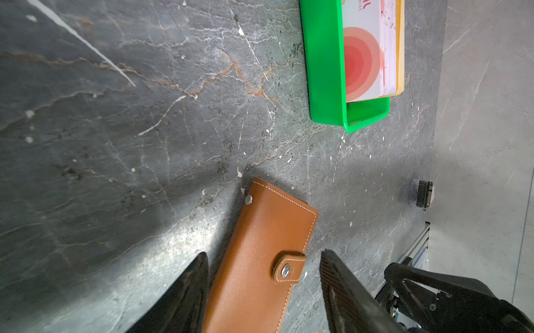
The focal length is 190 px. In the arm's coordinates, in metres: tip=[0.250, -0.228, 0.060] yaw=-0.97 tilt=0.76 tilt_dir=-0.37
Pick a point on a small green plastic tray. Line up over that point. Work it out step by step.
Small green plastic tray: pixel (323, 72)
Where the gripper would land: (220, 229)
Gap right in the picture ≈ 0.080 m
Gap up in the picture ≈ 0.113 m
Picture right, in the arm's axes = (cos(yaw), sin(yaw)) = (cos(-0.97), sin(-0.97)) = (0.565, -0.825)
Picture up, in the arm's axes = (-sin(yaw), cos(yaw)) = (0.825, 0.565)
Move = gap right * picture right + gap up * picture up = 0.080 * (0.565, -0.825) + 0.113 * (0.825, 0.565) = (0.138, -0.002) m
Target = tip + move = (0.250, -0.228) + (0.138, -0.002) = (0.388, -0.230) m
Length of the move = sqrt(0.138^2 + (-0.002)^2) = 0.138 m
Lined up to begin with (within 0.02 m)? 0.138 >= 0.02, so no
